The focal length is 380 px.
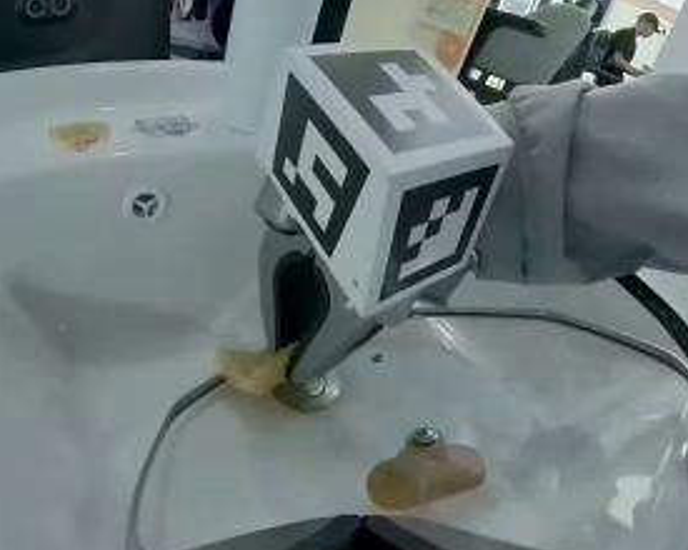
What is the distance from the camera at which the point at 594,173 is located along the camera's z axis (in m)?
0.143

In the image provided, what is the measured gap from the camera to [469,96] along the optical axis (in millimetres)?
135

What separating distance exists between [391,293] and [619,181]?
4.26 inches

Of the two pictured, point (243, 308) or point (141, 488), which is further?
point (243, 308)

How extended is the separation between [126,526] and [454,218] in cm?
21.6

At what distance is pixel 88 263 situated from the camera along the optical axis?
8.64 inches

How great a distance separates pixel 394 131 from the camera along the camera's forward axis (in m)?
0.114

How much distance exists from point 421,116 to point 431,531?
5.06 inches

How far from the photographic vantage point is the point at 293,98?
12.9cm

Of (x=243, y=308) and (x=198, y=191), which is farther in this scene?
(x=243, y=308)

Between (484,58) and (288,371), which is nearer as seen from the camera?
(288,371)

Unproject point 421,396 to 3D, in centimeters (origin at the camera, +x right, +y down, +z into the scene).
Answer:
(6.6, 10.3, 30.4)

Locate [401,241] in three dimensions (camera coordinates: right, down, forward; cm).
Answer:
(1.9, -1.2, 12.7)

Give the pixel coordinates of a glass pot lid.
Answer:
(569,423)

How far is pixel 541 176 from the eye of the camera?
0.151 metres

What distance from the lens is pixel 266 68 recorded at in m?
0.241

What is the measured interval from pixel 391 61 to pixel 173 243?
0.616ft

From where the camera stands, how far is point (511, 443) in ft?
0.833
